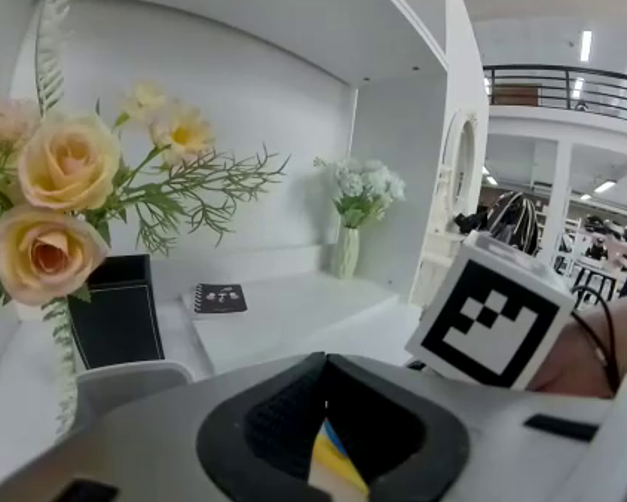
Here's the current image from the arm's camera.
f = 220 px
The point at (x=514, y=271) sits 0.080 m from the camera.
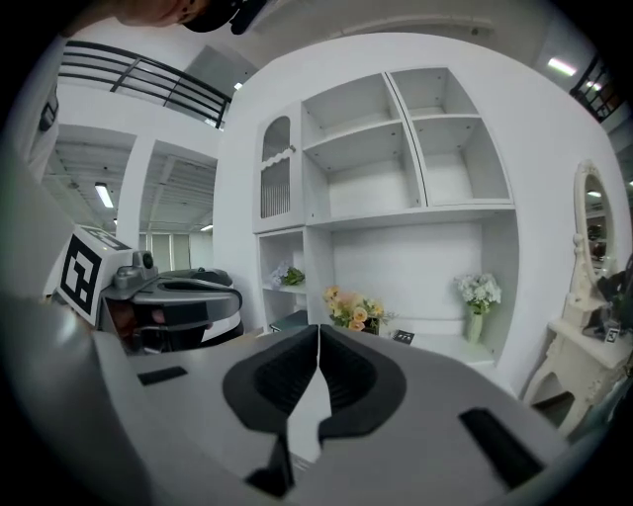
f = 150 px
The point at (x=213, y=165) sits 1.678 m from the camera.
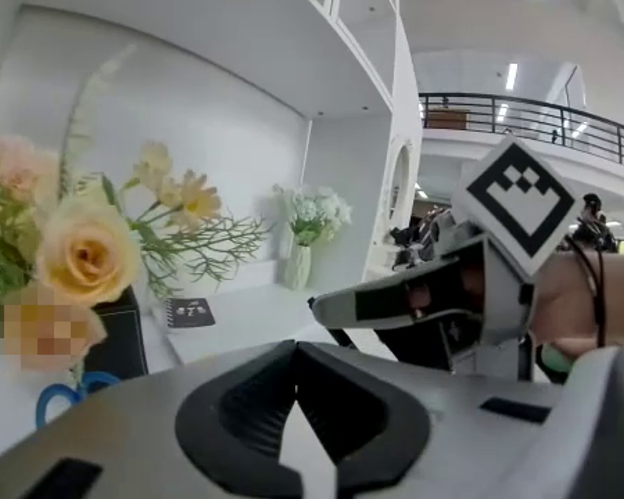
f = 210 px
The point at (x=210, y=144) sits 0.361 m from the camera.
